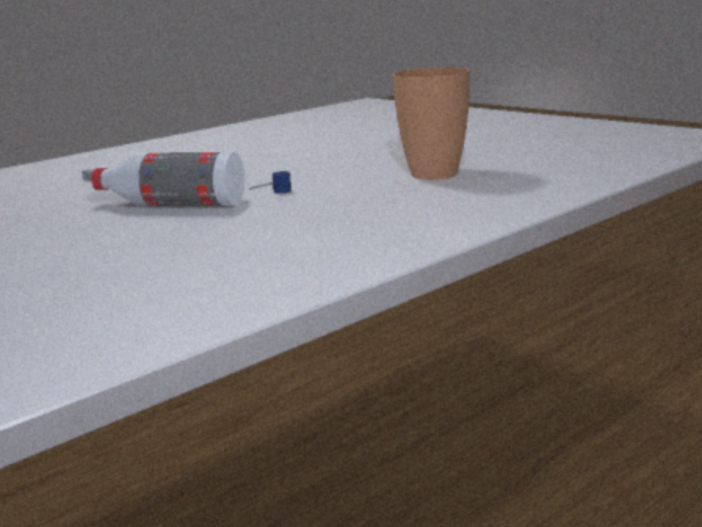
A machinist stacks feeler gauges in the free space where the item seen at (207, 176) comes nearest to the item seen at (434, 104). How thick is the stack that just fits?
About 8.4 inches

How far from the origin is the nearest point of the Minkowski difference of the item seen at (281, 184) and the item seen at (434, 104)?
About 6.1 inches

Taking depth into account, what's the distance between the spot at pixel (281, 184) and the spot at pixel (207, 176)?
About 4.3 inches

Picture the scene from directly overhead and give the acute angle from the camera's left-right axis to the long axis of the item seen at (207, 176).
About 13 deg

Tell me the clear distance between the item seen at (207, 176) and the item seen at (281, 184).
About 1.5 inches

